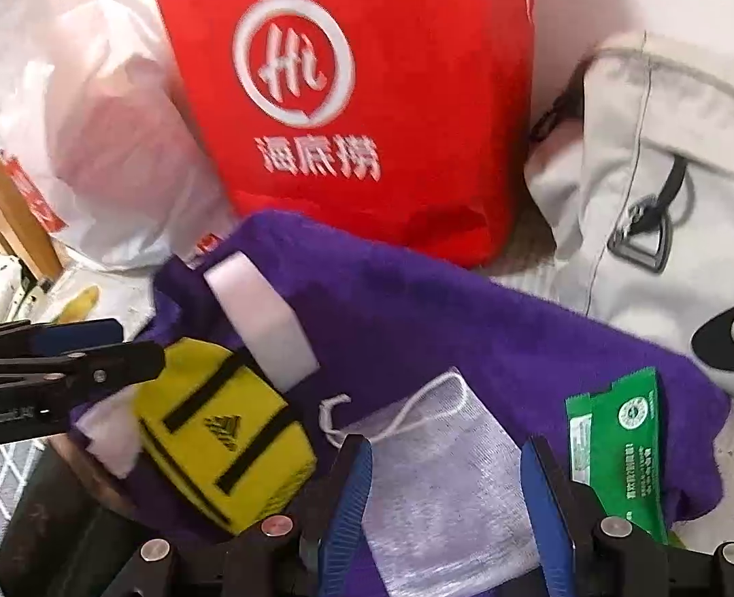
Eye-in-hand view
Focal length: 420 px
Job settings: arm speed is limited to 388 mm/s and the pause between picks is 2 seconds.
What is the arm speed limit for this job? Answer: The arm speed is limited to 388 mm/s.
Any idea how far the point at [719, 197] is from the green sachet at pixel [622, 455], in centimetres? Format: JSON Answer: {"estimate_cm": 13.7}
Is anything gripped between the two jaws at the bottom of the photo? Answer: No, the jaws look open, with a white mesh pouch lying in the gap between them.
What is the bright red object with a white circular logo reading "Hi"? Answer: It is a red carrier bag with white Chinese characters under the logo.
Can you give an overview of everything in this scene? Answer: A purple cloth is spread out with a white mesh drawstring pouch, a yellow item with black stripes, a white piece and a green packet on it. Behind it are a white plastic bag, a red bag with white lettering and a pale grey bag with a dark buckle. Black gripper parts with blue pads reach in from the bottom and left edges.
